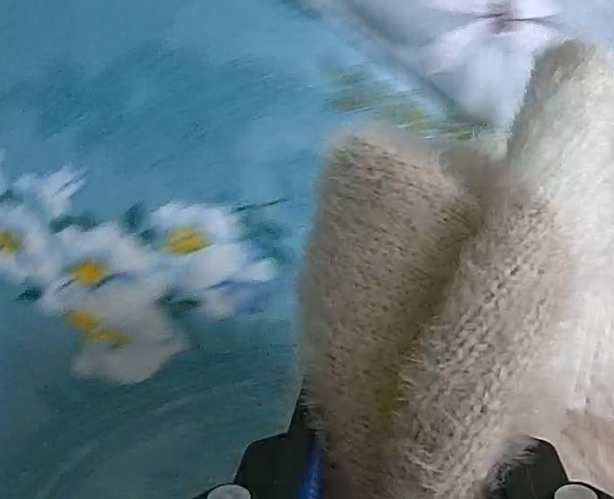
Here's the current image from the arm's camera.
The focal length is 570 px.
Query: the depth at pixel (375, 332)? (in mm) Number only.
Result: 104
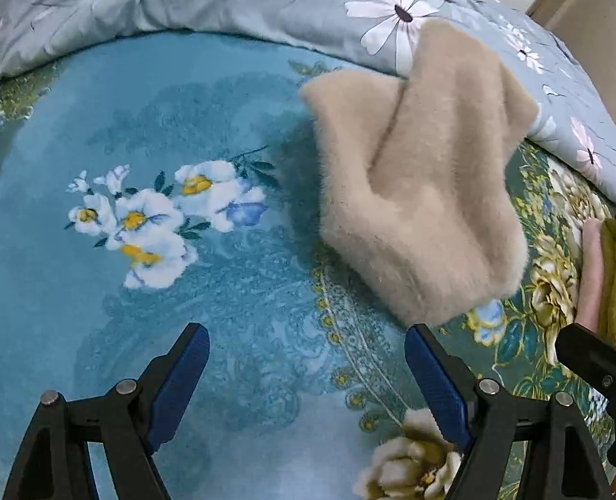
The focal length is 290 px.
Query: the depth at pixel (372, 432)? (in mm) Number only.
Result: 263
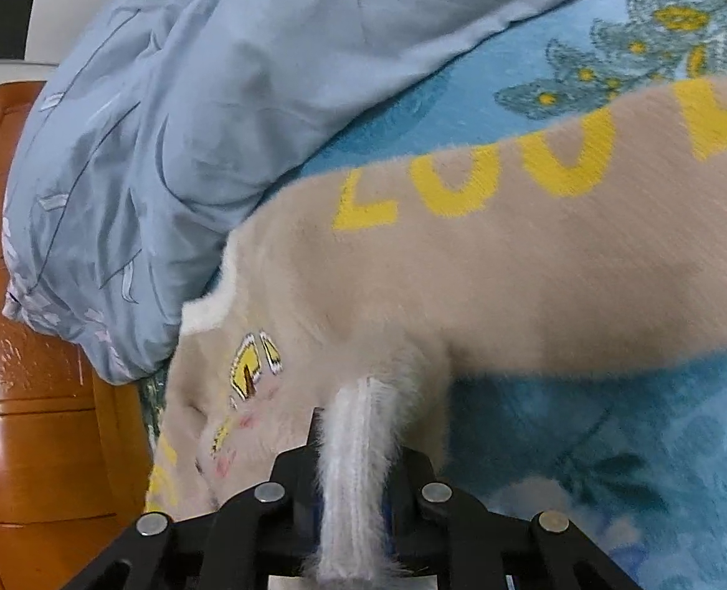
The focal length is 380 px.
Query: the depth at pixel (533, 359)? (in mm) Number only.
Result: 150
